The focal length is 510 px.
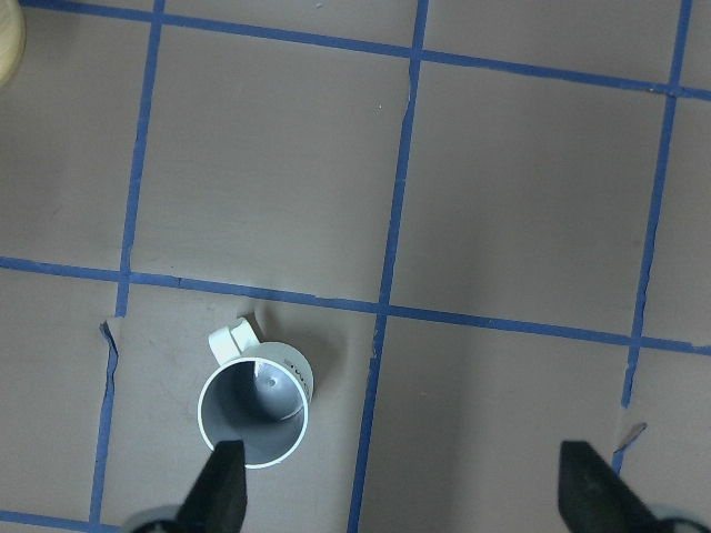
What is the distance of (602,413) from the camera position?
0.49 metres

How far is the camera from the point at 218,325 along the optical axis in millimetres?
481

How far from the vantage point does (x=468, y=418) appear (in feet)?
1.59

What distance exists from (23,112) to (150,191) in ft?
0.45

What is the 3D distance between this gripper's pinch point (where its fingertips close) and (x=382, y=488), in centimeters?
36.0

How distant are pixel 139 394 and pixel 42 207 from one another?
195mm

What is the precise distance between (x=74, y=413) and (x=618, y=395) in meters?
0.51

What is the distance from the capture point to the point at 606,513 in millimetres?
117

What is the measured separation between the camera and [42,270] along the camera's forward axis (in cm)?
47.4

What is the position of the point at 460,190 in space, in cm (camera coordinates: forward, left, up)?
(48.0, -9.4, 7.0)

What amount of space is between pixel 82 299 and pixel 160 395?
115 mm

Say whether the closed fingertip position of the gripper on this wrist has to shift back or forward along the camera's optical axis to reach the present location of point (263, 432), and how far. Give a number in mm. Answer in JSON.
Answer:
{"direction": "forward", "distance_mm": 288}

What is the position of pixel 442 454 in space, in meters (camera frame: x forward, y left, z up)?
(0.487, -0.078, -0.179)

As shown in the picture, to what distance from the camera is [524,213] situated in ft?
1.58

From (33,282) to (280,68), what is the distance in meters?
0.30

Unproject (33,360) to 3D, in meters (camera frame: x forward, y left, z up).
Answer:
(0.477, 0.304, -0.088)

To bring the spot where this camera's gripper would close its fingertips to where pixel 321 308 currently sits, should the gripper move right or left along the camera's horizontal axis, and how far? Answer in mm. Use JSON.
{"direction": "left", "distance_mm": 48}

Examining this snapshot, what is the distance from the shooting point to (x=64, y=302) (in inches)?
18.73

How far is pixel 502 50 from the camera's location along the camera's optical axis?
1.568ft

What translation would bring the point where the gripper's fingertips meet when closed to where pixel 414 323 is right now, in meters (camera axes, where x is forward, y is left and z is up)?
(0.322, -0.039, 0.004)

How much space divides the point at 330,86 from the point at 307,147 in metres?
0.06

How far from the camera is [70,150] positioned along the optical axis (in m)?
0.47
